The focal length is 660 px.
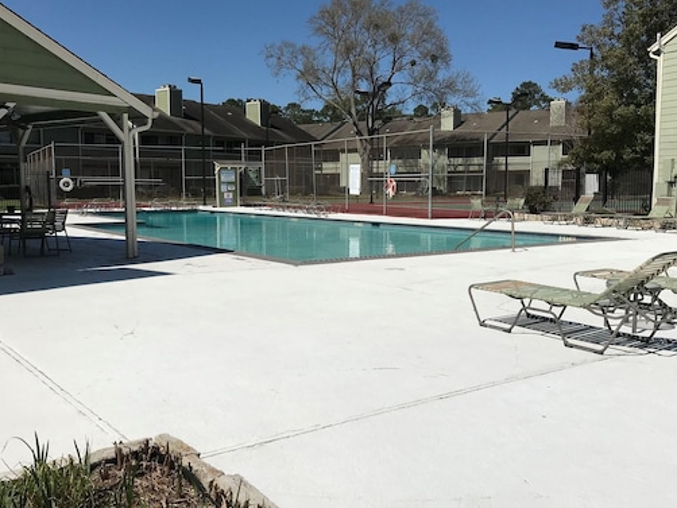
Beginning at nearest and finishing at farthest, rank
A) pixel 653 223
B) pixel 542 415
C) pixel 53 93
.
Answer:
pixel 542 415 < pixel 53 93 < pixel 653 223

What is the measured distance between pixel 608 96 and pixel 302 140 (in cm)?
3670

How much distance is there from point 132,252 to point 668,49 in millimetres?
15762

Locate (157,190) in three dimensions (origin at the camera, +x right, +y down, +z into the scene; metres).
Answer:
(-10.01, -3.50, 36.64)

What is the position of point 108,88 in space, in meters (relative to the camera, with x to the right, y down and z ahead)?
(-3.60, -2.60, 10.43)

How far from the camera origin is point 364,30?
145 feet

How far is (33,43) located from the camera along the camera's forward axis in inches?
372

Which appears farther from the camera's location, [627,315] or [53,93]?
[53,93]

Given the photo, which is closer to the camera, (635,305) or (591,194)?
(635,305)

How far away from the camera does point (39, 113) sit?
1338 centimetres

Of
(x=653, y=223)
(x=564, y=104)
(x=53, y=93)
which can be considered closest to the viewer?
(x=53, y=93)

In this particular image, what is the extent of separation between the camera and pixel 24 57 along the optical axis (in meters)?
9.40

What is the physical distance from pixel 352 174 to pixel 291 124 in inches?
1341

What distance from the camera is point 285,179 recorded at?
28.9 metres

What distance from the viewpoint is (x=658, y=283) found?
5840 millimetres

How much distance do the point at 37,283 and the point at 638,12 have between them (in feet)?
72.1

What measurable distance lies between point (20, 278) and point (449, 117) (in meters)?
43.0

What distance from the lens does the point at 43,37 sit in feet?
31.1

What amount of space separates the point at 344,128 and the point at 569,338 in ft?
175

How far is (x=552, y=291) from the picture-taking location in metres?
5.32

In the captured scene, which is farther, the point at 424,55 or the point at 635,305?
the point at 424,55

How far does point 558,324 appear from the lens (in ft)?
16.8

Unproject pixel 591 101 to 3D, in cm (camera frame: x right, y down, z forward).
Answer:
(890, -536, 2309)
